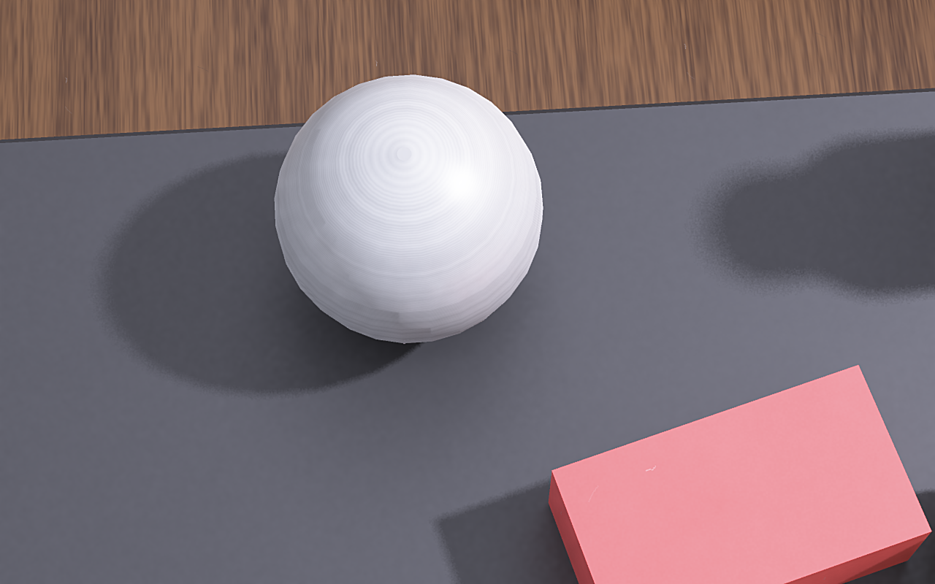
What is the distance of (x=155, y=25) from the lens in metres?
1.529

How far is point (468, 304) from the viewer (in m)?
0.507

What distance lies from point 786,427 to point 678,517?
3.5 cm

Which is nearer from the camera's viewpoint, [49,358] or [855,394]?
[855,394]

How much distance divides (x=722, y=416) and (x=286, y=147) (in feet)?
0.468

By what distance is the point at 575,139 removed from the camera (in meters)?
0.568

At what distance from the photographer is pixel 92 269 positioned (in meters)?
0.556

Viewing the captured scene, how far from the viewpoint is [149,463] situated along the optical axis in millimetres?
537

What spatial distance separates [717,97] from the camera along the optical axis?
1505 millimetres

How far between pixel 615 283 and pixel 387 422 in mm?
70

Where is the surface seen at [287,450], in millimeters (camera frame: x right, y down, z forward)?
(-46, 41, 538)

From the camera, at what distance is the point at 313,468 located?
53.7 cm

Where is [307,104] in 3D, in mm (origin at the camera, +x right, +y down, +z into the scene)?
(-114, -134, 1506)

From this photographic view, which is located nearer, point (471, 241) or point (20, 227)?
point (471, 241)

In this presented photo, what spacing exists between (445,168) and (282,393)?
0.085 m

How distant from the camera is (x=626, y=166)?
565mm

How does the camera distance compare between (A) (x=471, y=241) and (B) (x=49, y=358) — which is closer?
(A) (x=471, y=241)
